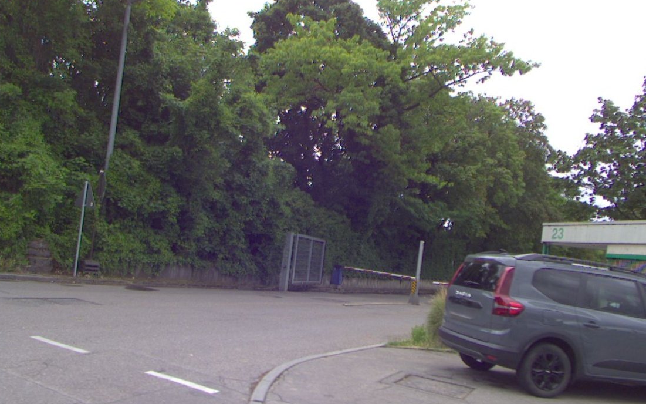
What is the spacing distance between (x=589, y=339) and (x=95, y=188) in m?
13.6

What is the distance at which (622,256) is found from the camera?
19214 mm

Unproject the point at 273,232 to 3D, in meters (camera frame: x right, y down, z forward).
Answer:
(-2.05, 1.24, 23.58)

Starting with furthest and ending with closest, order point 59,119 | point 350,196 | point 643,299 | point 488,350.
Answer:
1. point 350,196
2. point 59,119
3. point 643,299
4. point 488,350

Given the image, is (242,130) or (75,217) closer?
(75,217)

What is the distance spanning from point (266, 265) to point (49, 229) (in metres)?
9.59

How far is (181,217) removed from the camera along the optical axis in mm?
19702

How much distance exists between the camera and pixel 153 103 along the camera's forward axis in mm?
19470

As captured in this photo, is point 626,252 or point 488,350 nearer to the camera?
point 488,350

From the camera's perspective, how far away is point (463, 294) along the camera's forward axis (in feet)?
25.2

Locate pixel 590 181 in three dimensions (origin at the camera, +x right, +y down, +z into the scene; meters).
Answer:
(16.27, -1.13, 36.81)

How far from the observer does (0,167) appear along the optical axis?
14.4 m

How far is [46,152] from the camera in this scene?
1618 cm

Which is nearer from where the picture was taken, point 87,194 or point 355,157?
point 87,194

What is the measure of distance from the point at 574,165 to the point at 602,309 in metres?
30.1

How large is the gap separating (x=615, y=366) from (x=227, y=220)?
50.1ft

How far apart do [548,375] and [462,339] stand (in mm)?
1089

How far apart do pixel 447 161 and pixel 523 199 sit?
1852 centimetres

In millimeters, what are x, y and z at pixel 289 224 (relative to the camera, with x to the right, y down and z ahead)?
(-1502, 958, 25200)

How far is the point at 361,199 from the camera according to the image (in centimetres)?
3122

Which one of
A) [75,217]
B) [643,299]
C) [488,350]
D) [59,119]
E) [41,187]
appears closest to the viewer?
[488,350]

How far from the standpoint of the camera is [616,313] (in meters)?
7.25

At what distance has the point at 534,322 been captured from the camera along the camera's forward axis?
272 inches
